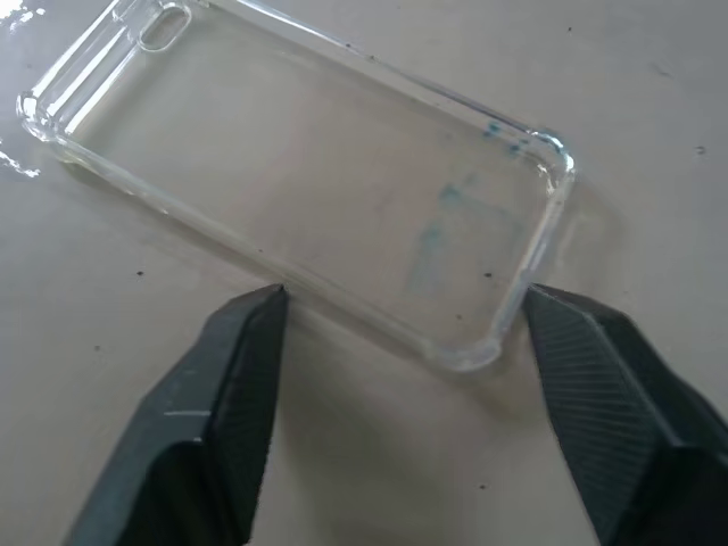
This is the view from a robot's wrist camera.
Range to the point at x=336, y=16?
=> 122 mm.
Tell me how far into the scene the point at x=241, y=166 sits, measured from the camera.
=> 110 mm.
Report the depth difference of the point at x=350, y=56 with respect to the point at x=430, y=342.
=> 21 mm.
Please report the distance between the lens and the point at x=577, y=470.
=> 78 mm.
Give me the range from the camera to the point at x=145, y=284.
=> 102 mm.
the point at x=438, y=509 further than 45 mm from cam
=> Yes.
